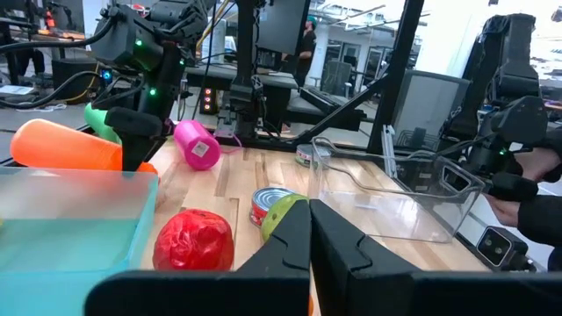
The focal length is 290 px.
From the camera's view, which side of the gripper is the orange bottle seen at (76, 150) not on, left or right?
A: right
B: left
A: right
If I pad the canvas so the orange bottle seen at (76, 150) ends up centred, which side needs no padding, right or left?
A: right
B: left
A: right
